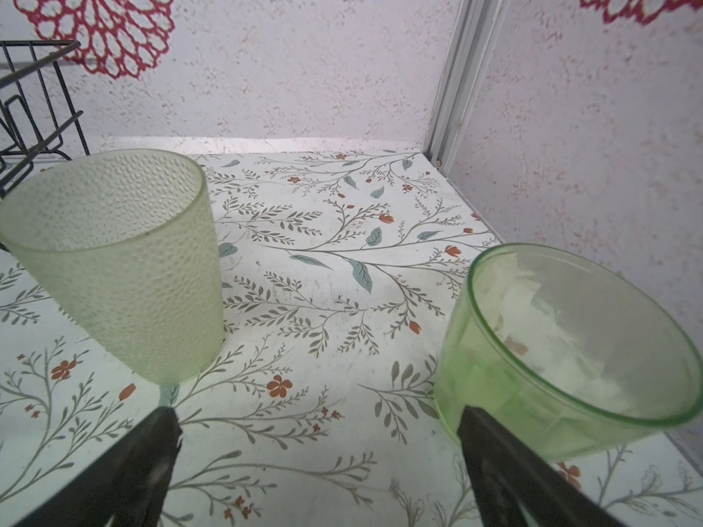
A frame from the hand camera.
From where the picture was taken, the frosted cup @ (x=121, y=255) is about 9.9 cm away.
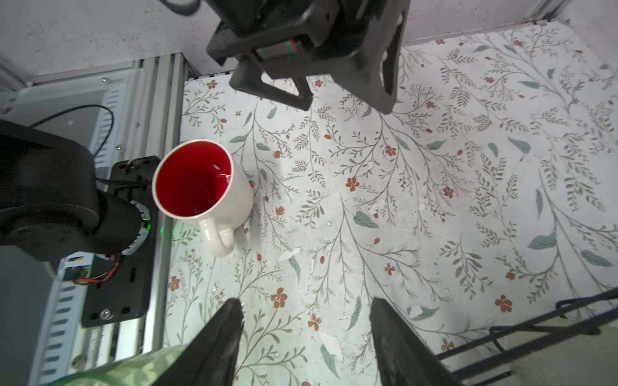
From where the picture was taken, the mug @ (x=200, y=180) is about 28.0 cm away.
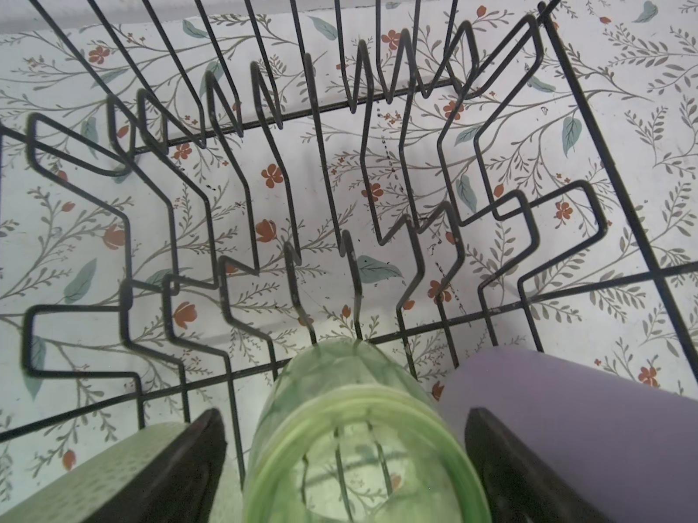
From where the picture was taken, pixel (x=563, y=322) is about 19.7 cm away.
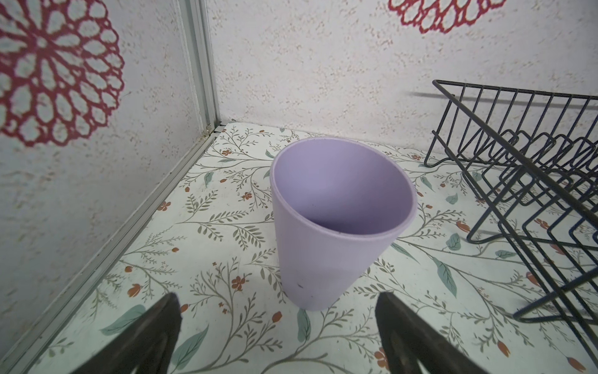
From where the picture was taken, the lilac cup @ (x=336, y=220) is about 19.7 cm away.
